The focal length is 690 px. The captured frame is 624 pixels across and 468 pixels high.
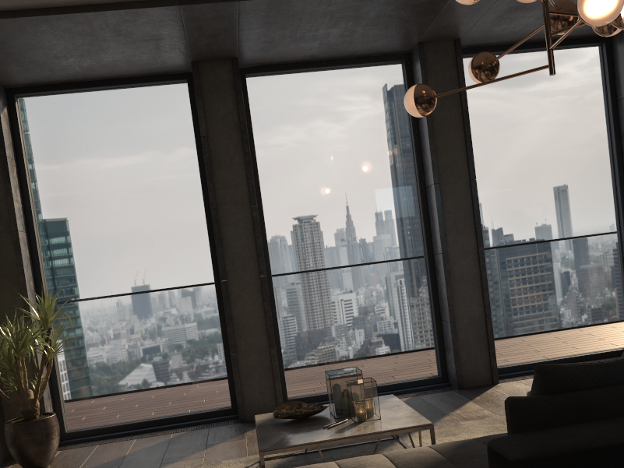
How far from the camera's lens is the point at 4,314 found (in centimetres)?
554

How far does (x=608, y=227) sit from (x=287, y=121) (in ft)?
10.3

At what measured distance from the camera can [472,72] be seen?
435 cm

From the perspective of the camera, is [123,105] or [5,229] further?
[123,105]

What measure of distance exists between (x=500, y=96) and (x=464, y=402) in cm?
284

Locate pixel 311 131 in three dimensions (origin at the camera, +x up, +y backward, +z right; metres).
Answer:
(0.90, -6.19, 0.00)

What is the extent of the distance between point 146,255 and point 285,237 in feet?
3.95

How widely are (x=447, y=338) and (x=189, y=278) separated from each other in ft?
7.65

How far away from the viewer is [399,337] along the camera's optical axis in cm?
616

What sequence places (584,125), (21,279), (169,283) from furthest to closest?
(584,125) → (169,283) → (21,279)

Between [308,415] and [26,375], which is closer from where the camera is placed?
[308,415]

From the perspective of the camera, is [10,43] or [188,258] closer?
[10,43]

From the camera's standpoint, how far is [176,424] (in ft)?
19.0

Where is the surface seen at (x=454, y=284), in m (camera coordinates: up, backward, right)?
(-0.44, -5.98, 1.25)

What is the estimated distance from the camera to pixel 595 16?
300cm

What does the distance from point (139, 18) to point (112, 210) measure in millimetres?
1786

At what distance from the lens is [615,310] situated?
6.41 meters

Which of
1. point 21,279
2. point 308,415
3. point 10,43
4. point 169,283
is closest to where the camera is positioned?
point 308,415

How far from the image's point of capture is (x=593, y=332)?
6377mm

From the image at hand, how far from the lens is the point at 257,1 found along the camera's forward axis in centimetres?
474

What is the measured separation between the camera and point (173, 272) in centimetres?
598

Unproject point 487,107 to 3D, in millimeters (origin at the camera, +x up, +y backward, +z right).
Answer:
(1147, -6392, 1598)

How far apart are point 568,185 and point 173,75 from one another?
3.69 meters
